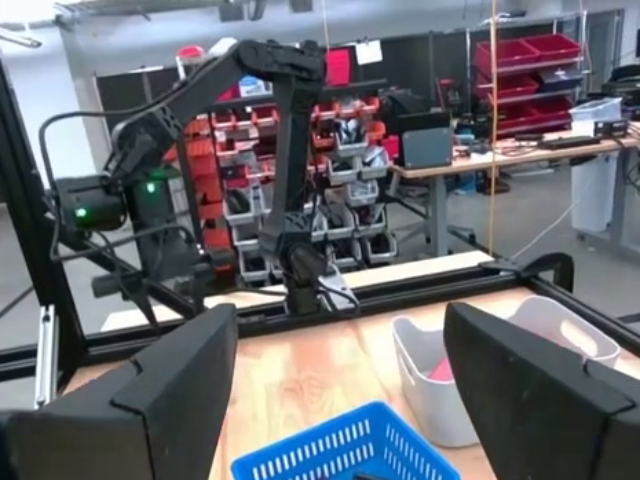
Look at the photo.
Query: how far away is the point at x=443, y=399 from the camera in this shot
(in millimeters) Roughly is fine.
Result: 413 mm
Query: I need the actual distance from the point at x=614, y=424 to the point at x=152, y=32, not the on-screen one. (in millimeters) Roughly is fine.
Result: 5864 mm
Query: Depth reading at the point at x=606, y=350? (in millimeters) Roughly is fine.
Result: 443 mm
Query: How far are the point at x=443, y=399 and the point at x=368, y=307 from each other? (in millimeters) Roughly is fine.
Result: 307 mm
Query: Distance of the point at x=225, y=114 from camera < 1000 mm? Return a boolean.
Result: False
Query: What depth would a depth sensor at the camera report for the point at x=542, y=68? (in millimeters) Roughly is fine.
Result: 4948 mm
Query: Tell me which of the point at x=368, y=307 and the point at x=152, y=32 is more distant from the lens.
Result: The point at x=152, y=32
